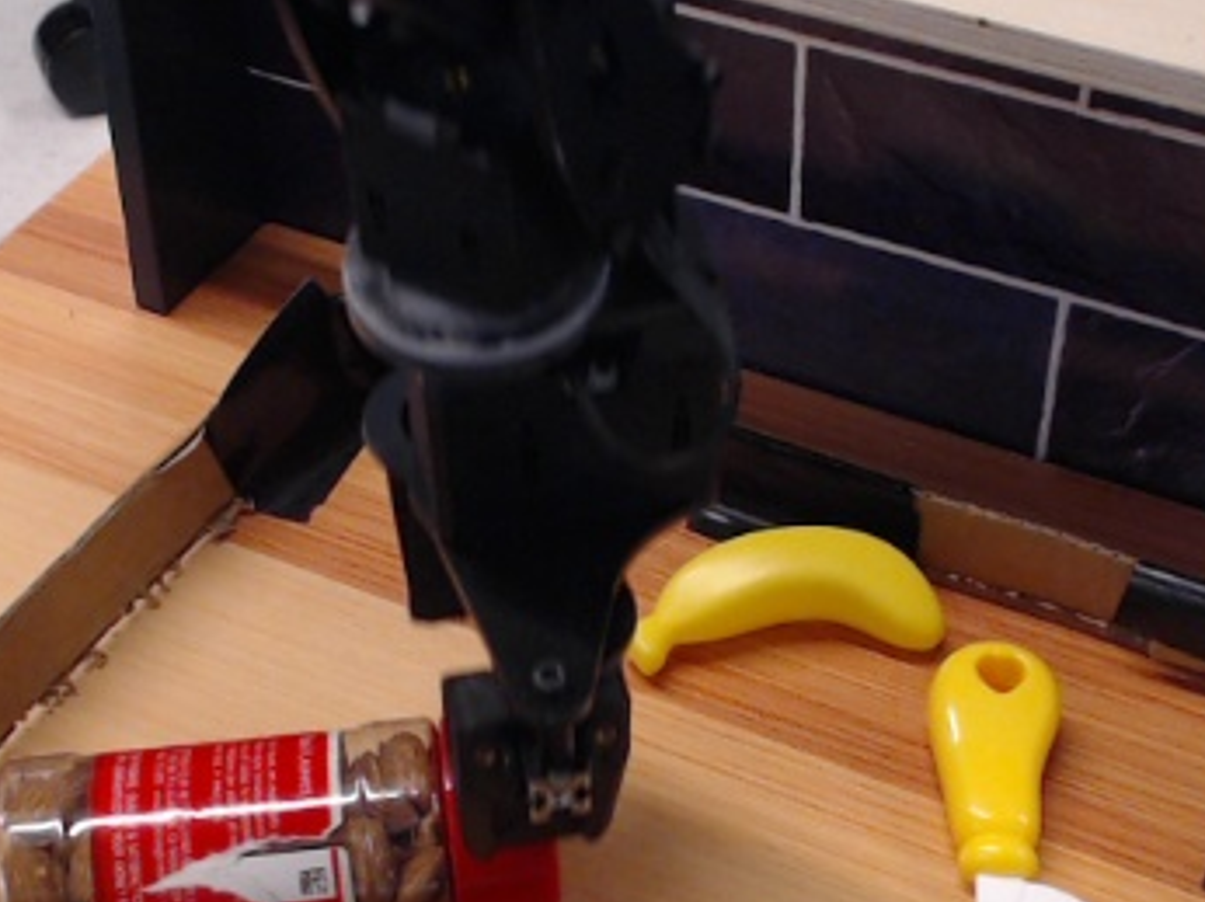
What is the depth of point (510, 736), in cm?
33.7
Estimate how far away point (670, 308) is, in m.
0.311
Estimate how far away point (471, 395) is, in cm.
31.2
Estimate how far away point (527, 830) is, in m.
0.381
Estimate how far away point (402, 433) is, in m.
0.379
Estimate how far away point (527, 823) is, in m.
0.379
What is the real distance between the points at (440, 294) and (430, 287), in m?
0.002
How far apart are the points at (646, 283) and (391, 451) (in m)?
0.084
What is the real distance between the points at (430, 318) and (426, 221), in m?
0.018
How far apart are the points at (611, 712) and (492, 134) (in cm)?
10.0
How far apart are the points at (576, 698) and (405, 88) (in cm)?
9.4
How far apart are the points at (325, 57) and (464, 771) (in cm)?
11.7
